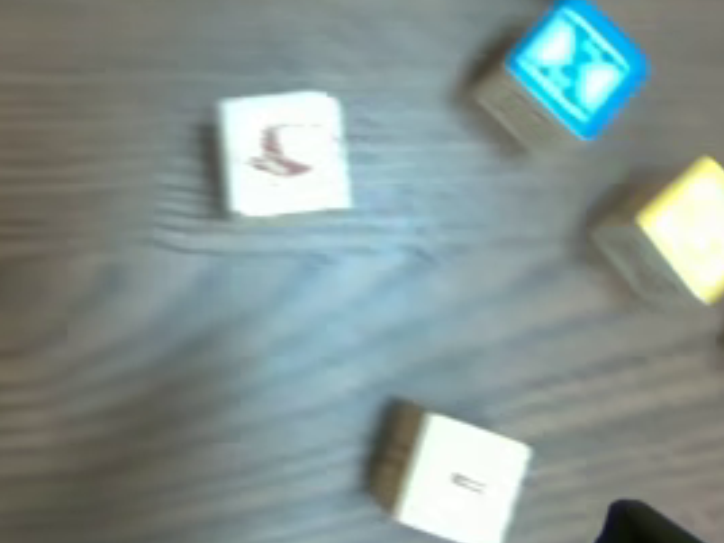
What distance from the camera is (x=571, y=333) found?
0.929ft

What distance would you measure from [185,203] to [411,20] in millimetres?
90

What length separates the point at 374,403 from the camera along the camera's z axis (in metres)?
0.267

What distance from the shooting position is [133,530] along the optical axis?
0.816 ft

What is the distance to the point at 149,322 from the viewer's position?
0.824 ft

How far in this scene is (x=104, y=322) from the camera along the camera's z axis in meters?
0.248

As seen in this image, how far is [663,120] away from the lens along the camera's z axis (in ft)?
0.959

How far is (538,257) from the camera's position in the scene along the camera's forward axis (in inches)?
11.06

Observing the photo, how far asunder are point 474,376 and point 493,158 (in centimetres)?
6.7

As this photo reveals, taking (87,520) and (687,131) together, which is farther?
(687,131)

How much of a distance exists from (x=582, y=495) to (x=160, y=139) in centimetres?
16.8

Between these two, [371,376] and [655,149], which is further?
[655,149]

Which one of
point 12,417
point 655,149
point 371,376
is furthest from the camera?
point 655,149

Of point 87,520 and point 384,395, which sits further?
point 384,395

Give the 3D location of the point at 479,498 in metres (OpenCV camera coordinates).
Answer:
(0.030, 0.060, 0.242)

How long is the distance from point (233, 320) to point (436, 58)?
102 millimetres

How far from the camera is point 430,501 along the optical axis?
239 millimetres

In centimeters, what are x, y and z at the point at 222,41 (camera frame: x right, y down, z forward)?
(-4.2, -6.9, 25.8)

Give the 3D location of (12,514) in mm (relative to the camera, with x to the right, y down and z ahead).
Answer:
(-99, 69, 240)

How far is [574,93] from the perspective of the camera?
25.1 cm

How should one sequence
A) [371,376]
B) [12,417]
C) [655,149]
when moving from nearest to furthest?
[12,417]
[371,376]
[655,149]

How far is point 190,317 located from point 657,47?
6.76 inches

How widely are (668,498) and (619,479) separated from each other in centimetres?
1.7
